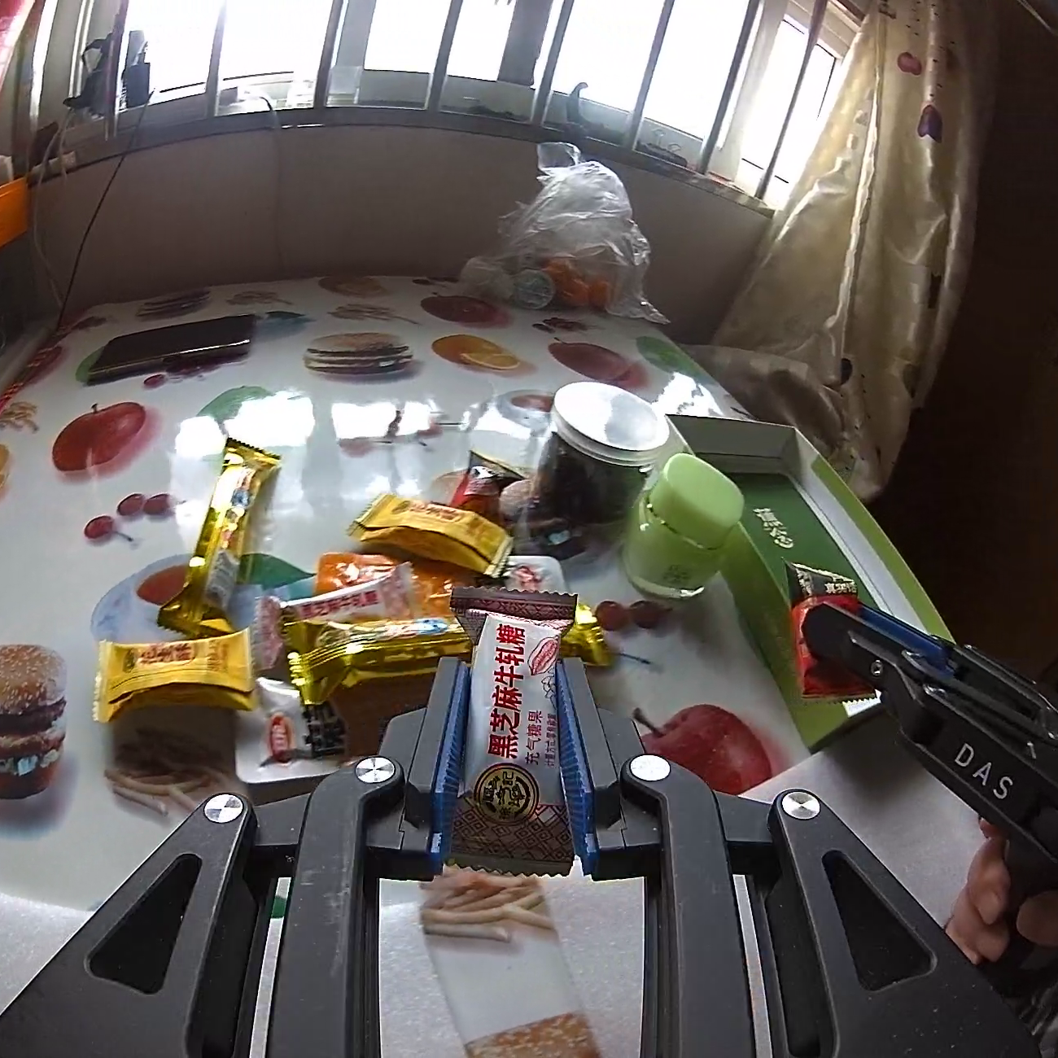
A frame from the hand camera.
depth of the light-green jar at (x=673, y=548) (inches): 9.5
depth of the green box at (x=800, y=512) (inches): 13.8
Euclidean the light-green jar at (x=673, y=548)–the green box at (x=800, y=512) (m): 0.188
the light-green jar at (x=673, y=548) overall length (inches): 3.0
